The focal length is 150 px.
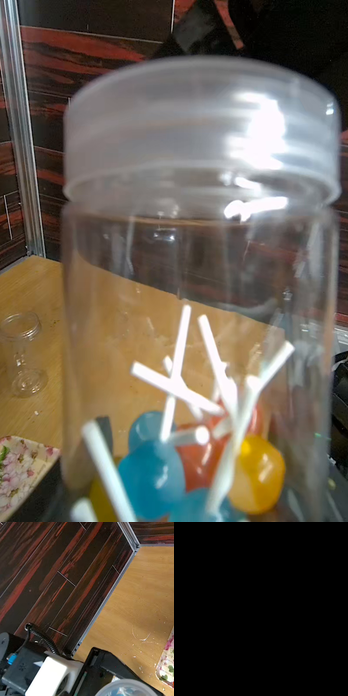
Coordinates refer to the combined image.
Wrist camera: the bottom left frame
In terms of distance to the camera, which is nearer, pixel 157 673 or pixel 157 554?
pixel 157 673

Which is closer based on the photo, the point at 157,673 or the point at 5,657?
the point at 5,657

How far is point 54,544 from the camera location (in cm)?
68.6

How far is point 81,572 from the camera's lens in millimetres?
781

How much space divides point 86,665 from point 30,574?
561 millimetres

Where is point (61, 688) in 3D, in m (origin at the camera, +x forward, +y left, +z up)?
(0.127, 0.020, -0.060)

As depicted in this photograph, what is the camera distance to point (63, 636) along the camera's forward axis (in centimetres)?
82.3

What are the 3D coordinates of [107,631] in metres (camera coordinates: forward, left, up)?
(0.691, -0.103, -0.100)

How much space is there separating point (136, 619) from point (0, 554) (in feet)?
1.81

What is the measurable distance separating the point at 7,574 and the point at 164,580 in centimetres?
62.4

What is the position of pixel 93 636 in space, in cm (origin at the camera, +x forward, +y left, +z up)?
(74.5, -4.0, -12.9)

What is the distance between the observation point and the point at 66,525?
0.69 m

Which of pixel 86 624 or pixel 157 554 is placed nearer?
pixel 157 554

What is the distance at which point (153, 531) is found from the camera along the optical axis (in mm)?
703

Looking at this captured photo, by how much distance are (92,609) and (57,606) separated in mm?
200

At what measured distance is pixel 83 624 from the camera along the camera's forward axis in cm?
86.7

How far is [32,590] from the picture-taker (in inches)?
27.34

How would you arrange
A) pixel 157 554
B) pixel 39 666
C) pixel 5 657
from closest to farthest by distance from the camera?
pixel 39 666
pixel 5 657
pixel 157 554

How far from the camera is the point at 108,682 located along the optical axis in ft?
0.61

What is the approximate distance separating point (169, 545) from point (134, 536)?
0.23 meters

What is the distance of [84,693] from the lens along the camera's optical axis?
172 millimetres

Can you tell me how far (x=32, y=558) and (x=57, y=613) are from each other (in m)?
0.25

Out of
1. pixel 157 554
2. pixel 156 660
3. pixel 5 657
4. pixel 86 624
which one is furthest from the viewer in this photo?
pixel 86 624
